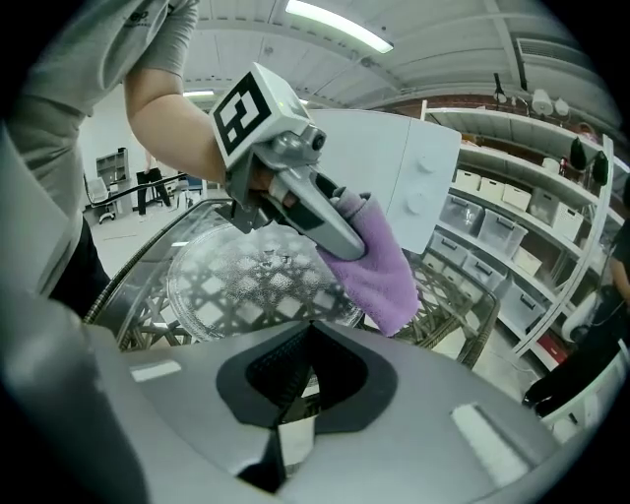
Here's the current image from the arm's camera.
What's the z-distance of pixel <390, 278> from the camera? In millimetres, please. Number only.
121

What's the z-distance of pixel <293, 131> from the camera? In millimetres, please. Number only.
115

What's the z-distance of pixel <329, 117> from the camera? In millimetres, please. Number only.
241

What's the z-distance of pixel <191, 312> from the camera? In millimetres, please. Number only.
117

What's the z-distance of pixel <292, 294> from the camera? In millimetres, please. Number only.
171

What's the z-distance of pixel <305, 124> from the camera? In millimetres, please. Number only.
116

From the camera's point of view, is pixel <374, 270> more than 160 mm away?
no

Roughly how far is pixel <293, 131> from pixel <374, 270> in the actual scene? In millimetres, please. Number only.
147

